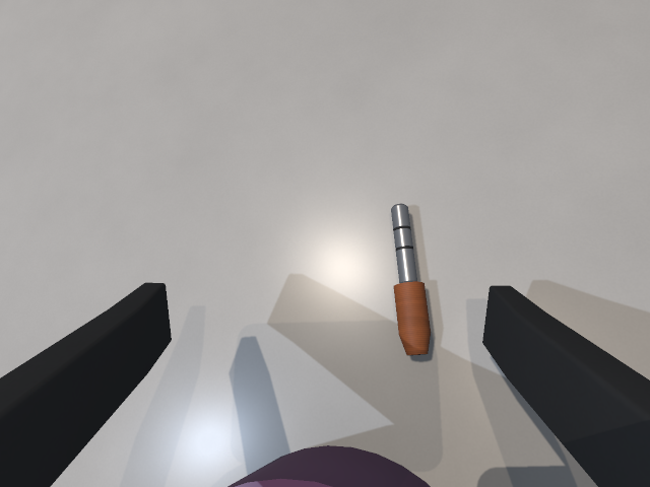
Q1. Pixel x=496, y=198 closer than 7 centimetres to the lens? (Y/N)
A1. N

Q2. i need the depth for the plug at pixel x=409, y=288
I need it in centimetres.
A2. about 14.5 centimetres

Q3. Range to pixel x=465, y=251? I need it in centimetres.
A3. about 15.4 centimetres

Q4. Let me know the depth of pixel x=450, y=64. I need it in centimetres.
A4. about 17.7 centimetres

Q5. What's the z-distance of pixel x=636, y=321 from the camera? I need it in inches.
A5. about 5.3 inches

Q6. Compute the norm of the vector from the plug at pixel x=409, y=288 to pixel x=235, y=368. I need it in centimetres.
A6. about 7.3 centimetres

